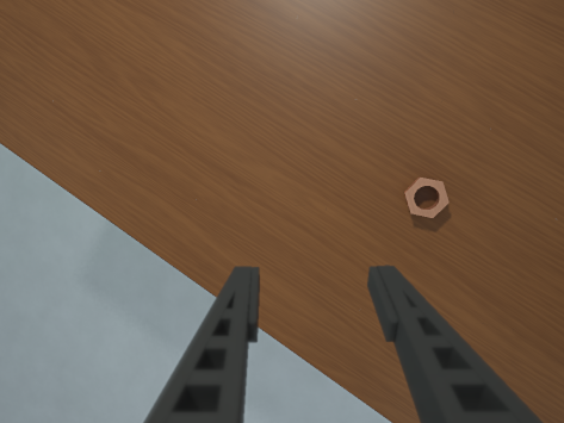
Prompt: Estimate depth: the spot at (185, 215).
Response: Approximately 34.7 cm.

Prompt: Estimate depth: the nut seen at (438, 204).
Response: Approximately 28.9 cm.

Prompt: Estimate depth: the spot at (397, 103).
Response: Approximately 30.2 cm.

Prompt: Estimate depth: the spot at (280, 143).
Response: Approximately 32.4 cm.

Prompt: Estimate depth: the spot at (352, 297).
Response: Approximately 32.2 cm.

